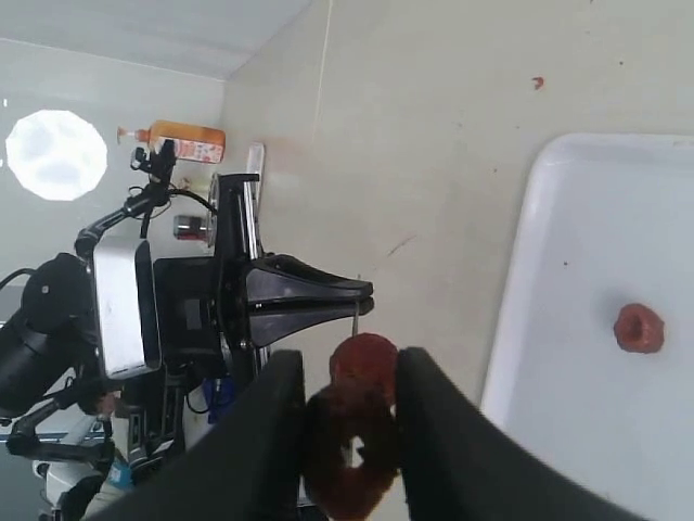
In the wrist camera view, aligning the jaws with the wrinkled reddish-brown date at <347, 457> takes a move of 1 mm to the left and 5 mm down.
The distance from the camera to the wrinkled reddish-brown date at <347, 457> is 108 mm.
